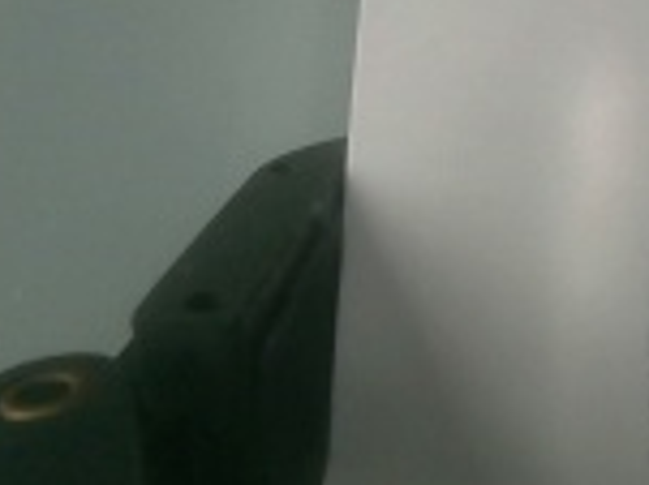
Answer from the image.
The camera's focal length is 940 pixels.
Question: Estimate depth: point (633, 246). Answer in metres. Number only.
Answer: 0.077

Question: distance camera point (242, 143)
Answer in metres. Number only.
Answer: 0.277

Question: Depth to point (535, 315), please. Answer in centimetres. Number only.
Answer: 7.7

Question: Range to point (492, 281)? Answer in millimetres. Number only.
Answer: 79

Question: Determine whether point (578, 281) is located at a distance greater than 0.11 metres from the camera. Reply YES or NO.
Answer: NO

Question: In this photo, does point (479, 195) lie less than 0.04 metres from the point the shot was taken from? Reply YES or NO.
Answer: NO

